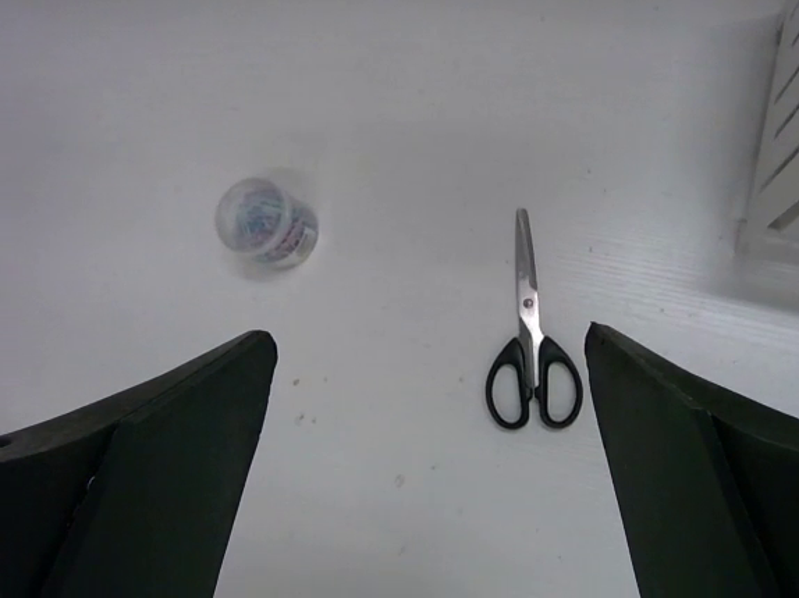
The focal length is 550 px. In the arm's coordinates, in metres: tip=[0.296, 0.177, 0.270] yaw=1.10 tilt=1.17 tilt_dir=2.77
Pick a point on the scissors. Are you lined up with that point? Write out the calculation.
Scissors: pixel (531, 353)
Going straight down, the gripper lands at: (523, 394)
Gap right in the picture ≈ 0.007 m
Gap up in the picture ≈ 0.027 m
Picture right, in the arm's axes = (cos(yaw), sin(yaw)) = (cos(1.10), sin(1.10)) = (0.454, 0.891)
Picture up, in the arm's axes = (-sin(yaw), cos(yaw)) = (-0.891, 0.454)
Move = gap right × picture right + gap up × picture up = 0.007 × (0.454, 0.891) + 0.027 × (-0.891, 0.454) = (-0.021, 0.018) m
Target = tip + move = (0.296, 0.177) + (-0.021, 0.018) = (0.275, 0.195) m
Length of the move = √((-0.021)² + 0.018²) = 0.028 m
Lined up (within 0.02 m)? 0.028 ≥ 0.02, so no
